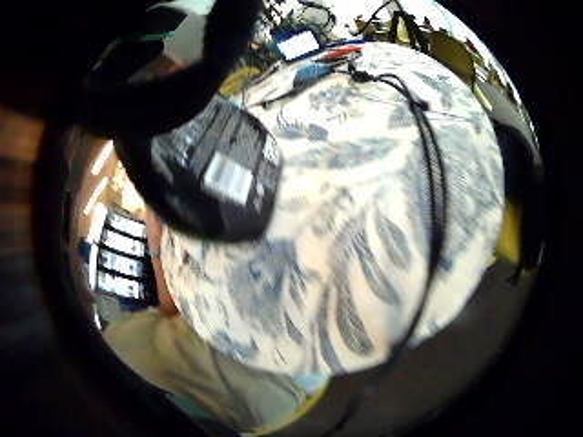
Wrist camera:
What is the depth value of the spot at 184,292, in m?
~0.153 meters.
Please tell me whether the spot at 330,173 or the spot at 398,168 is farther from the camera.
The spot at 330,173.
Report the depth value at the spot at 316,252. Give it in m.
~0.091 meters.
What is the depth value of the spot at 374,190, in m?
~0.085 meters.
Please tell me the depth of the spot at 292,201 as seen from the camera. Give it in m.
~0.115 meters.
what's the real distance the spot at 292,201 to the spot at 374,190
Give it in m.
~0.064 meters.
